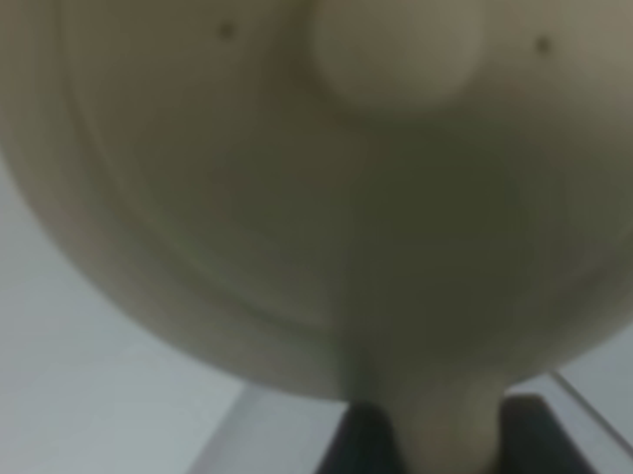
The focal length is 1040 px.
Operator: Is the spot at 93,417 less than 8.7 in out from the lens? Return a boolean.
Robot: False
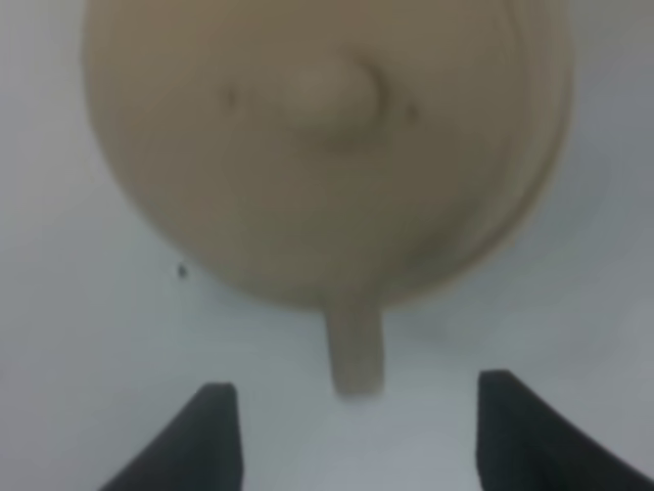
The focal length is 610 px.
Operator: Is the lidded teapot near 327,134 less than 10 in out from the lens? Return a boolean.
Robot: True
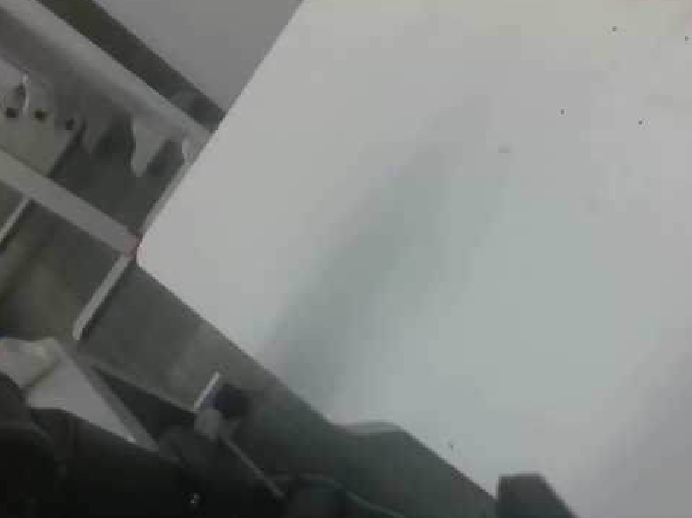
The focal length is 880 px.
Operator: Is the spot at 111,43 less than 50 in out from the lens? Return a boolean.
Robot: False
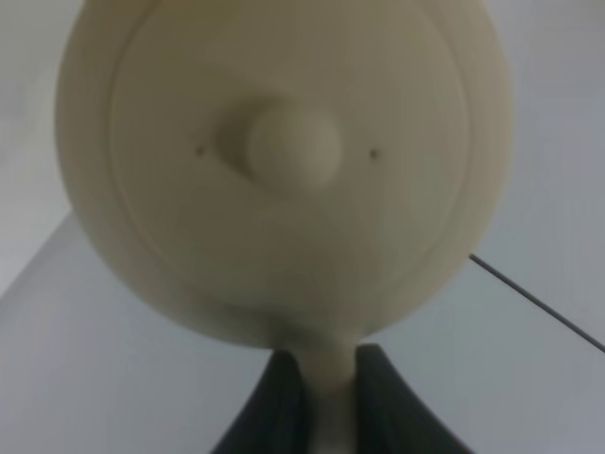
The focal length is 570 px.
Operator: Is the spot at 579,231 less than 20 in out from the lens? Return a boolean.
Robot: True
